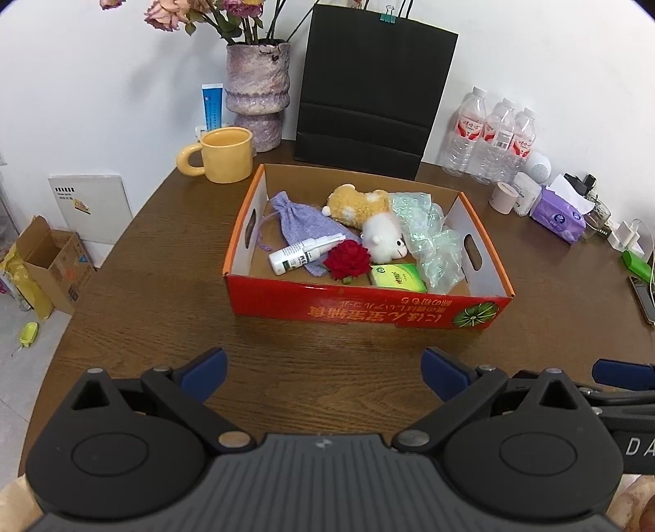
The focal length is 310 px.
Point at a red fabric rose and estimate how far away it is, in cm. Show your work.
Location: (348, 259)
Edge pixels: (330, 273), (366, 249)
Size in the image = sqrt((366 - 330)**2 + (273 - 249)**2) = 43 px
True size ~ 5.7 cm
Depth = focal length * true size / size in the image = 310 * 5.7 / 43 = 41.1 cm
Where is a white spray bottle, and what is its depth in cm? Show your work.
Location: (305, 256)
Edge pixels: (270, 265), (342, 241)
Size in the image = sqrt((342 - 270)**2 + (265 - 241)**2) = 76 px
True size ~ 9.6 cm
Depth = focal length * true size / size in the image = 310 * 9.6 / 76 = 39.2 cm
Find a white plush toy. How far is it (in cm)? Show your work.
Location: (383, 240)
Edge pixels: (374, 215), (389, 261)
Size in the image = sqrt((389 - 374)**2 + (261 - 215)**2) = 48 px
True size ~ 6.6 cm
Depth = focal length * true size / size in the image = 310 * 6.6 / 48 = 42.6 cm
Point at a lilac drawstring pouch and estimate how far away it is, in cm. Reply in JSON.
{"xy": [301, 223], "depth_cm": 43.1}
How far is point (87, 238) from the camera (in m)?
1.00
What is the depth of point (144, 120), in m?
0.65
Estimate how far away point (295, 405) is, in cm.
28.4
